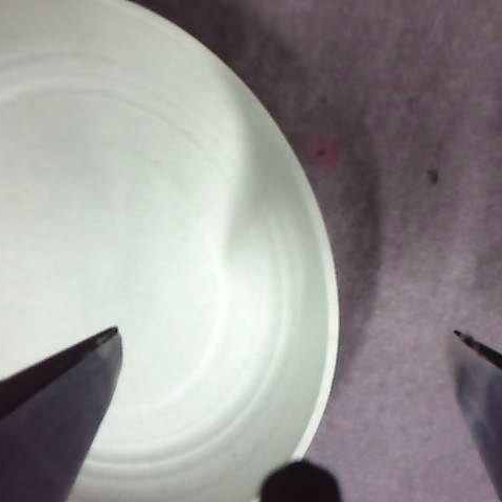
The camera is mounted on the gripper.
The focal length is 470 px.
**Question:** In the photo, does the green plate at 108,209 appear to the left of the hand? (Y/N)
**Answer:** Y

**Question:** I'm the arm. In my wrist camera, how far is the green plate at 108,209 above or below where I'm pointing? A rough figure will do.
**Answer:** Measured in the wrist cam image, the green plate at 108,209's vertical distance from the end effector's aim line is 1 inch up.

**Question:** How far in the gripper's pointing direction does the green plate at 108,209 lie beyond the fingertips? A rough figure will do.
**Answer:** Projected onto the approach axis, the distance from the fingertips to the green plate at 108,209 comes to 2 inches.

